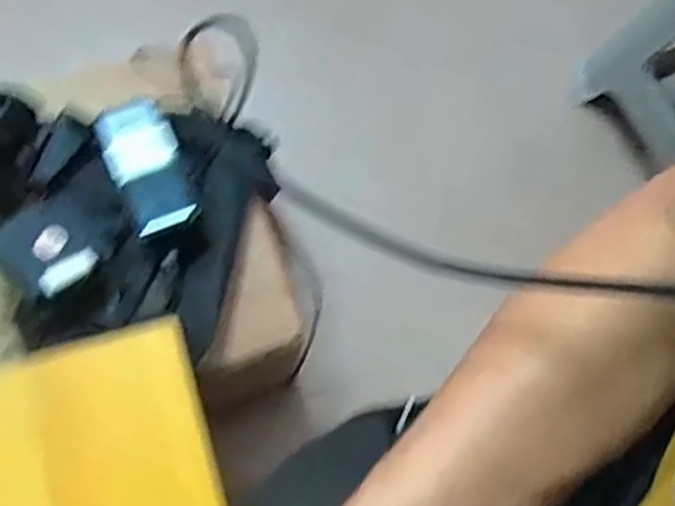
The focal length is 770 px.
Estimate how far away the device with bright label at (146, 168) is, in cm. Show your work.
Edges: (124, 104), (170, 230)
True size ~ 11.2 cm
Size in the image = sqrt((170 - 124)**2 + (230 - 104)**2) = 134 px
Depth = focal length * true size / size in the image = 770 * 11.2 / 134 = 64.4 cm
